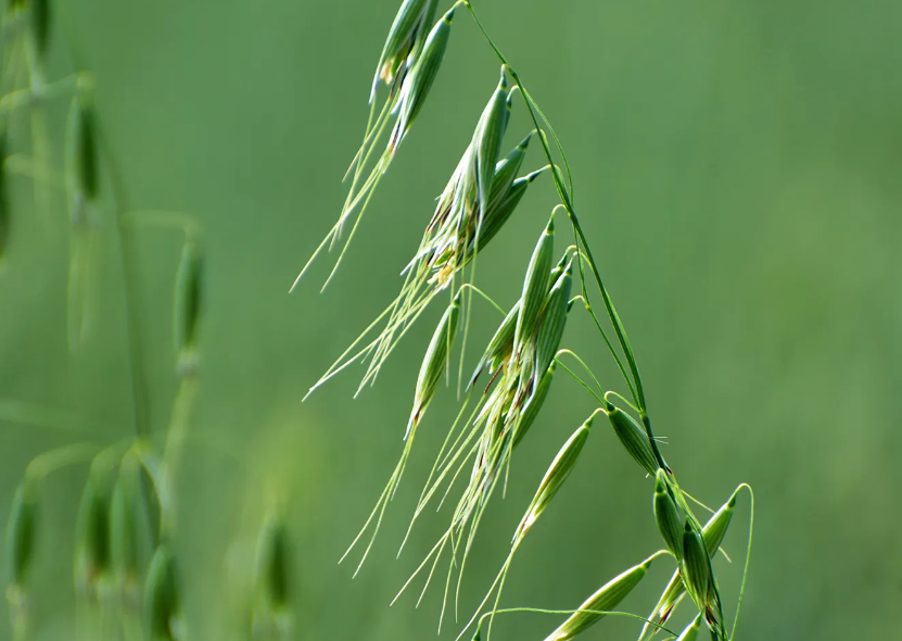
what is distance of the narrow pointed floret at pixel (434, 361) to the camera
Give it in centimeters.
I'd estimate 18 centimeters.
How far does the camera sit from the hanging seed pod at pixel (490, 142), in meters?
It's roughly 0.17 meters from the lens.
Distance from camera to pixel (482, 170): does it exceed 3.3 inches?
yep
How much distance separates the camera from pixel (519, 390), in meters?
Depth: 0.17 meters.
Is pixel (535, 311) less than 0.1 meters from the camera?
nope
